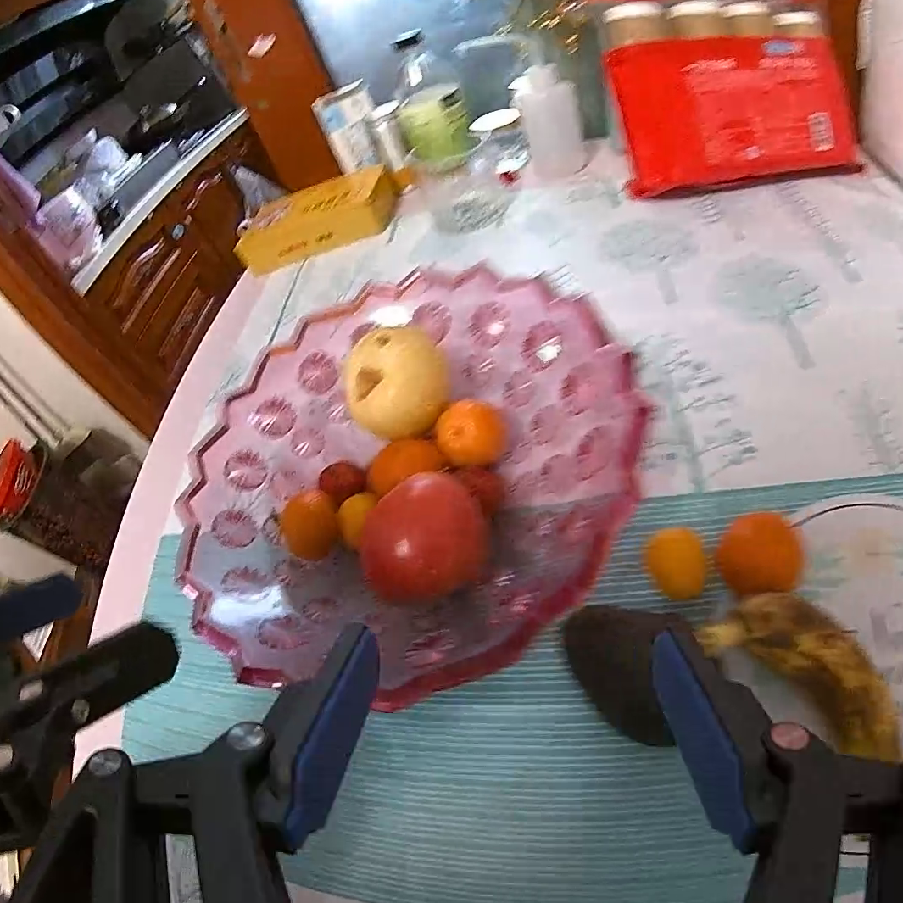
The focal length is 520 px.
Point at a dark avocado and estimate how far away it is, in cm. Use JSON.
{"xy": [615, 668], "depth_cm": 20.0}
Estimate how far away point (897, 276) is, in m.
0.332
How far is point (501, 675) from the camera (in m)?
0.256
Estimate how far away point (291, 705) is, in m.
0.082
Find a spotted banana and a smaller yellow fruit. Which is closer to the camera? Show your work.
Spotted banana: at (811, 660), depth ≈ 19.3 cm
Smaller yellow fruit: at (675, 562), depth ≈ 23.9 cm
Compare the depths: 19.3 < 23.9
Closer to the camera: spotted banana
